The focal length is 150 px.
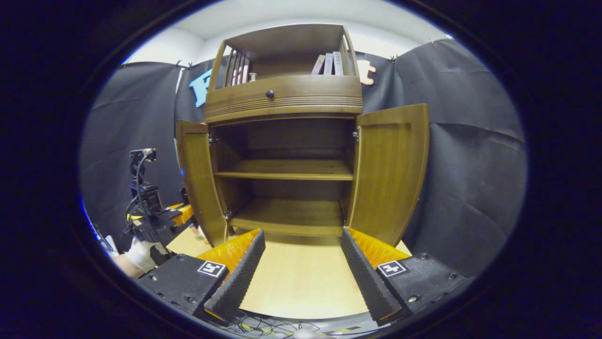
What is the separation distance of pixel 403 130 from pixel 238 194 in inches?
30.69

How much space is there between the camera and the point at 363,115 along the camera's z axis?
36.5 centimetres

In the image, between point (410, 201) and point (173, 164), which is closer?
point (410, 201)

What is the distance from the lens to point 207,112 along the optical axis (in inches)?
17.45

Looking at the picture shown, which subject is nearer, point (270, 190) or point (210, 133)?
point (210, 133)

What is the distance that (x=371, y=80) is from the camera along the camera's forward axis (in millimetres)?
833

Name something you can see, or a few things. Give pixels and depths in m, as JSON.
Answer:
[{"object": "brown double-door shoe cabinet", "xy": [285, 101], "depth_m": 0.422}, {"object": "light wooden floor", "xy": [301, 283], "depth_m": 0.407}]

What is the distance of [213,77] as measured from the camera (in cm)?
41.6

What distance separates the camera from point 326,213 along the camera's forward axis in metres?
0.744

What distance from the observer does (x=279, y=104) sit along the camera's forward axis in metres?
0.426

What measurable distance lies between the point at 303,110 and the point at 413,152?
0.345 metres

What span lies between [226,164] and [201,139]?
0.221 metres

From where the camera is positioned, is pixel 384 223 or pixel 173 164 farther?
pixel 173 164

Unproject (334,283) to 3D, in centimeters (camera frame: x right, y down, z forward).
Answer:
(11.7, 45.4, 39.4)

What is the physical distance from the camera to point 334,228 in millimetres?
616

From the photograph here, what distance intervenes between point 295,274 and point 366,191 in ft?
1.436

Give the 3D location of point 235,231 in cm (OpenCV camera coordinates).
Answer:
(-36.2, 36.5, 70.9)

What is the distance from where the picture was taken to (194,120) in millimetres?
814
